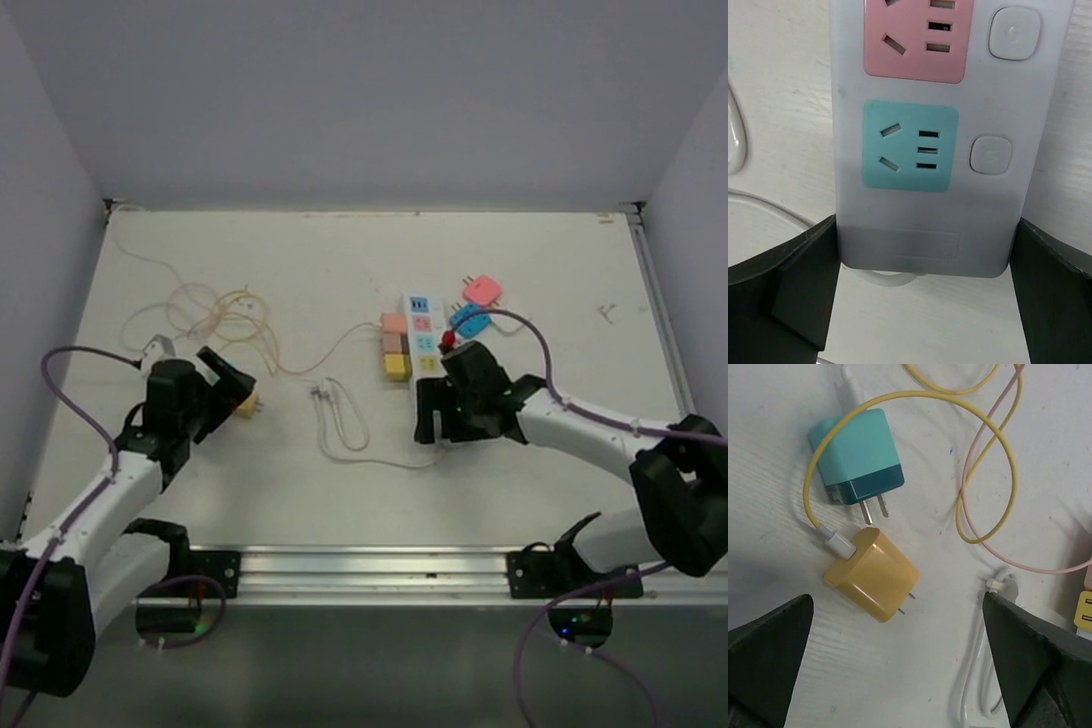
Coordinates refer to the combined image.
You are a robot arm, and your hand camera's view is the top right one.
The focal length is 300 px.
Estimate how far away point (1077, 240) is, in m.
0.151
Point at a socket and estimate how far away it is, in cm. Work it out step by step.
Location: (984, 212)
Opposite edges: (835, 143), (1039, 143)
Span in the image = 1039 − 835 = 204 px
Physical span ≈ 7.6 cm
Distance from the camera = focal length × physical span ÷ span in the image = 300 × 7.6 ÷ 204 = 11.2 cm
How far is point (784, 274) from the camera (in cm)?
8.4
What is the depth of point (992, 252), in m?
0.127
